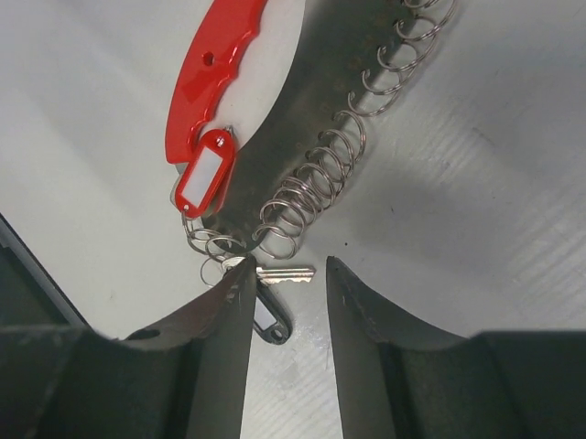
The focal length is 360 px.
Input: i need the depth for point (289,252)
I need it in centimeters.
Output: 17.9 cm
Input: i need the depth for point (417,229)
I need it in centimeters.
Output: 14.7 cm
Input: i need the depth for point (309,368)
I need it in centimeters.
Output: 18.7 cm
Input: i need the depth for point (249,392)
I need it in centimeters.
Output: 21.1 cm
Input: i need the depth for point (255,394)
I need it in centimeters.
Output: 21.0 cm
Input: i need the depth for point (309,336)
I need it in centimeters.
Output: 18.3 cm
